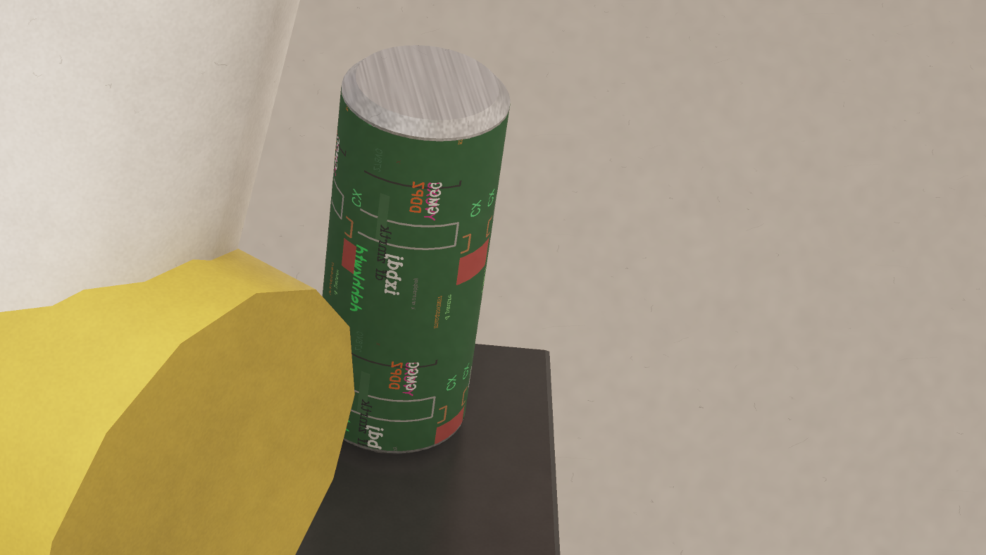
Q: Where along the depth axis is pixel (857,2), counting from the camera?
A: 2741 millimeters
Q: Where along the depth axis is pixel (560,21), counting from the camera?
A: 2599 millimeters
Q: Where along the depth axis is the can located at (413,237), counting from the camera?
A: 643 millimeters
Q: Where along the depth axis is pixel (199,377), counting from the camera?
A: 403 millimeters
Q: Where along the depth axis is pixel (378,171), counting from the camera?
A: 633 millimeters
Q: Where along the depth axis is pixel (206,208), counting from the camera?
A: 411 millimeters
